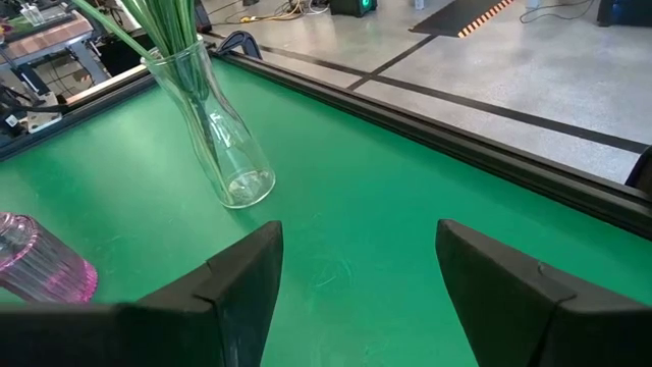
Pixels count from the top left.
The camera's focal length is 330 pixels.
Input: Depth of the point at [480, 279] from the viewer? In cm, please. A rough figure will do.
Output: It's about 8 centimetres away.
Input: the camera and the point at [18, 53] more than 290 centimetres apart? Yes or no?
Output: No.
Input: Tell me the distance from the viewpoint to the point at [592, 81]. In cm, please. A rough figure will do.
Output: Somewhere near 164 centimetres.
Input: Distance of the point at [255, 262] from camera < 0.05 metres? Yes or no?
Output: No.
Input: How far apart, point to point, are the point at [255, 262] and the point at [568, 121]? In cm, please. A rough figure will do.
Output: Around 181 centimetres.
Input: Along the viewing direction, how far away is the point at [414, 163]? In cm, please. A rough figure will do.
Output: Looks like 30 centimetres.
